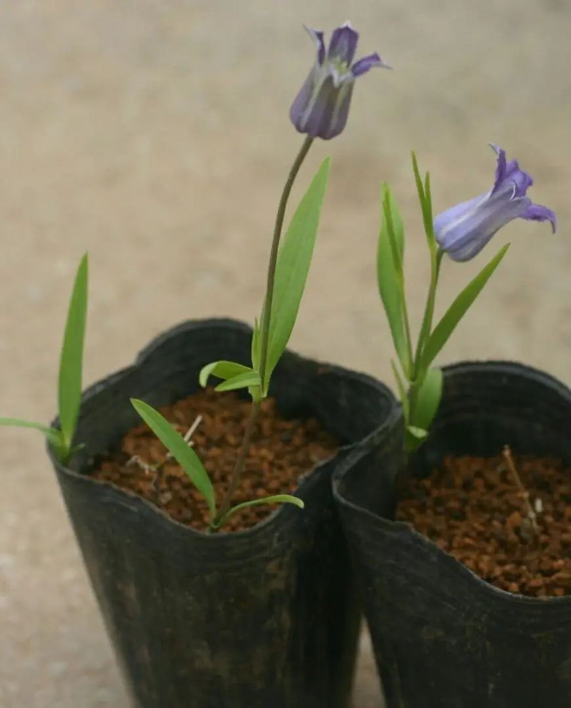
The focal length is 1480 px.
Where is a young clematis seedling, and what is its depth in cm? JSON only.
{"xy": [284, 259], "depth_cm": 37.7}
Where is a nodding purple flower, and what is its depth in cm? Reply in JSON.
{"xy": [488, 212], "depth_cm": 36.1}
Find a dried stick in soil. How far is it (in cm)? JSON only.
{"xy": [524, 495], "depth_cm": 41.3}
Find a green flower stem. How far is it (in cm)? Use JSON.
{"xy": [263, 330], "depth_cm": 36.5}
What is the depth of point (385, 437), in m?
0.410
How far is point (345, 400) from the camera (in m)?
0.444
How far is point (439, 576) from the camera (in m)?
0.372
